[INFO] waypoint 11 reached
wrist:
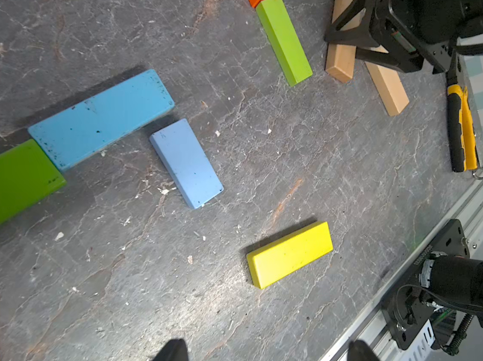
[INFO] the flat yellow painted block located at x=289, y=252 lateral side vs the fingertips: right
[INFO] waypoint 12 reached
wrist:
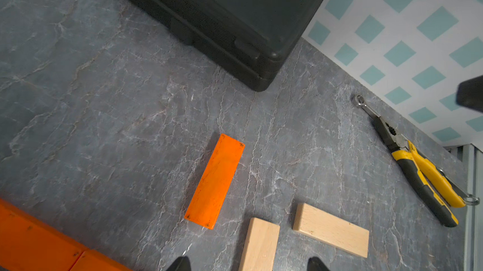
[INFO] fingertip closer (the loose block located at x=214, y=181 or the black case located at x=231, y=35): the loose block
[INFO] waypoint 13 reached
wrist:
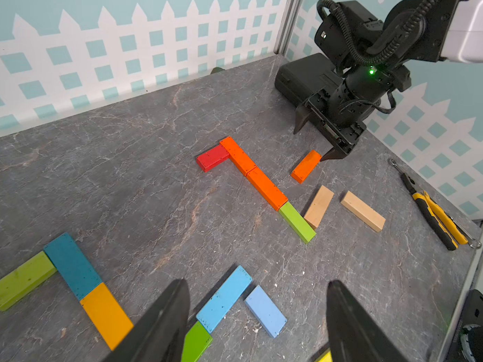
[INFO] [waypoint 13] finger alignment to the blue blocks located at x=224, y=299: 4.4 centimeters left / 22.1 centimeters down
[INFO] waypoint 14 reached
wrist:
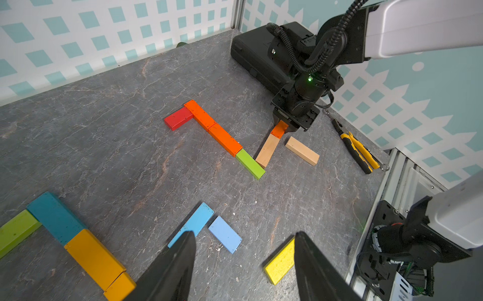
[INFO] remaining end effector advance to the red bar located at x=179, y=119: 32.2 centimeters
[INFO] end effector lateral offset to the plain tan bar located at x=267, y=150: 6.0 centimeters right
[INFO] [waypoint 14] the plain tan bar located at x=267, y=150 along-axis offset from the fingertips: 30.4 centimeters
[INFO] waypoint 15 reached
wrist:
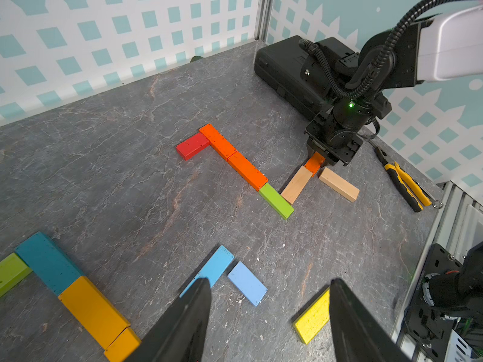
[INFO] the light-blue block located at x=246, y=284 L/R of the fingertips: left
